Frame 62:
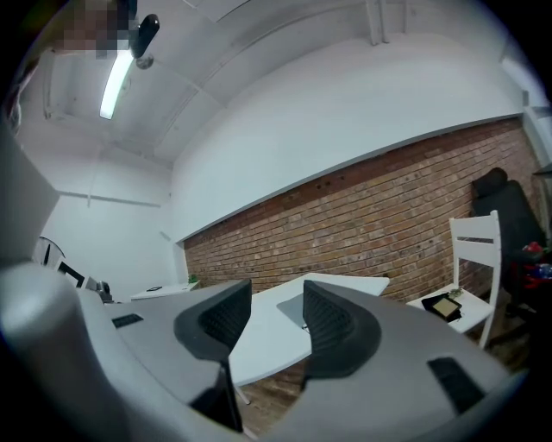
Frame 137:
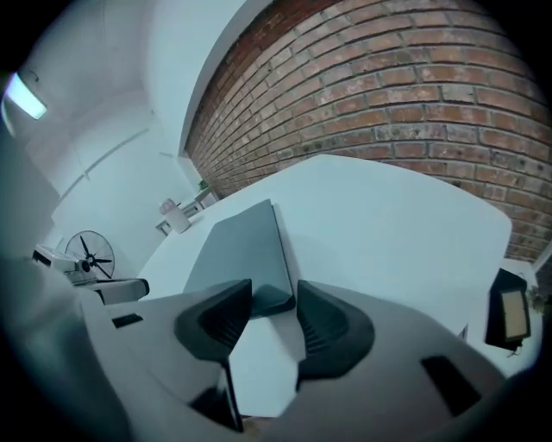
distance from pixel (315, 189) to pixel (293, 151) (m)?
0.44 meters
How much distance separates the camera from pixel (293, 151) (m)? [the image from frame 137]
0.61 meters
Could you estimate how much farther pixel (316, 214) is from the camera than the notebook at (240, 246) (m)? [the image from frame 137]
0.04 meters
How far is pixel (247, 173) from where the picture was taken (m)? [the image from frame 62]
1.17 meters
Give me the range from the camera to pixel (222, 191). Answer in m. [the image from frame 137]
1.63 meters
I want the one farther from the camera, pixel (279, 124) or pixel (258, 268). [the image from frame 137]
pixel (279, 124)
